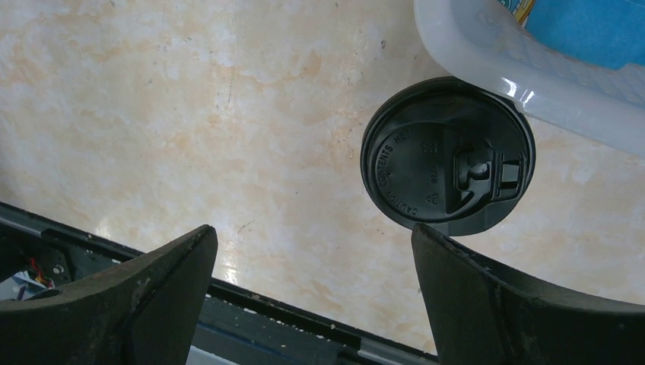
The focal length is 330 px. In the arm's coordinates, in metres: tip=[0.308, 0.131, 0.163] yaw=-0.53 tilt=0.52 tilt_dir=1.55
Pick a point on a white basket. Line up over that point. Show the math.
White basket: pixel (583, 96)
Where the gripper would land: (364, 140)
Error right in the picture ≈ 0.106 m
Error up in the picture ≈ 0.059 m
Picture right, in the arm's axes = (cos(yaw), sin(yaw)) = (cos(-0.53), sin(-0.53)) = (0.863, -0.506)
Picture up, in the arm's axes = (-sin(yaw), cos(yaw)) = (0.506, 0.863)
Move = error right × picture right + error up × picture up = 0.106 × (0.863, -0.506) + 0.059 × (0.506, 0.863) = (0.121, -0.003) m
Goal = tip + move = (0.308, 0.131) + (0.121, -0.003) = (0.429, 0.128) m
Length of the move = √(0.121² + (-0.003)²) = 0.121 m
Lined up before the move (within 0.02 m)? 0.121 ≥ 0.02, so no
